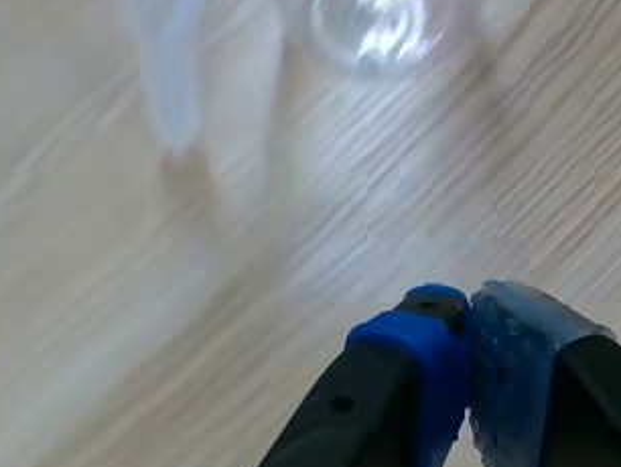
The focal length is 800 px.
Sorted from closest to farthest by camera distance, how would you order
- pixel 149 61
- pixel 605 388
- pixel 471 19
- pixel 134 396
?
1. pixel 605 388
2. pixel 134 396
3. pixel 149 61
4. pixel 471 19

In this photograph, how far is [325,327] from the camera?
0.26 metres

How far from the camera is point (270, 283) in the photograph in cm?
26.8

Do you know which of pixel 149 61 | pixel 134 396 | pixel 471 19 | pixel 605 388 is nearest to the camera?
pixel 605 388

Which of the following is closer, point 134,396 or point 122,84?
point 134,396

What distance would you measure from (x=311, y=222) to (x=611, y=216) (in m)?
0.10

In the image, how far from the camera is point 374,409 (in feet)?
0.29

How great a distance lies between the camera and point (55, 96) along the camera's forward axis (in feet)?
1.01

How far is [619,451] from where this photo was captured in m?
0.08

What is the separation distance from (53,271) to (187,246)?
0.04 meters

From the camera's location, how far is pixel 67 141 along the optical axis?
300mm

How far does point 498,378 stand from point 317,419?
3.5 cm

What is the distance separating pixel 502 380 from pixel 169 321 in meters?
0.17

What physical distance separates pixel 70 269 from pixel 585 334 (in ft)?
0.70

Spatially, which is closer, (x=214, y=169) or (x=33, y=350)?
(x=33, y=350)

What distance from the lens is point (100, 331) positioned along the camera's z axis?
10.51 inches

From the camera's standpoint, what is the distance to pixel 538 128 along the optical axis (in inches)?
11.14

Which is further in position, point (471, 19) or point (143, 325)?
point (471, 19)

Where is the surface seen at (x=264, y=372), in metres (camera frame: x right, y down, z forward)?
(-0.014, 0.045, 0.256)

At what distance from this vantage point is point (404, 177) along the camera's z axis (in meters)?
0.28

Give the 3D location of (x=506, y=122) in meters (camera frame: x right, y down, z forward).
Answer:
(0.071, -0.040, 0.285)

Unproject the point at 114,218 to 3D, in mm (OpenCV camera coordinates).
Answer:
(-66, -5, 284)

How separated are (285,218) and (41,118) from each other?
0.325 feet
